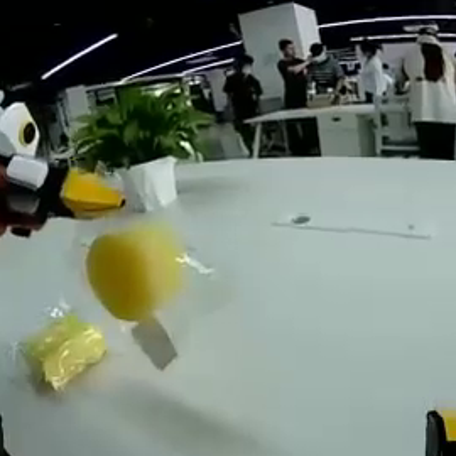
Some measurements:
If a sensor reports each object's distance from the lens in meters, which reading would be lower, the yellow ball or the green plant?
the yellow ball
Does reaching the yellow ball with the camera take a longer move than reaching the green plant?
no
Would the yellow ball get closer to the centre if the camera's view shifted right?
no
